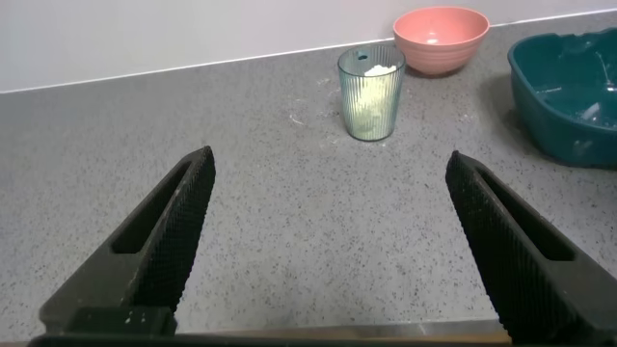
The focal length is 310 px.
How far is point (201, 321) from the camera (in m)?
0.30
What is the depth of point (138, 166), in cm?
48.7
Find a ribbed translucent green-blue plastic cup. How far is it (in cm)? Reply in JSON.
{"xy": [371, 92], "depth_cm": 38.0}
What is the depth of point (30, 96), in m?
0.73
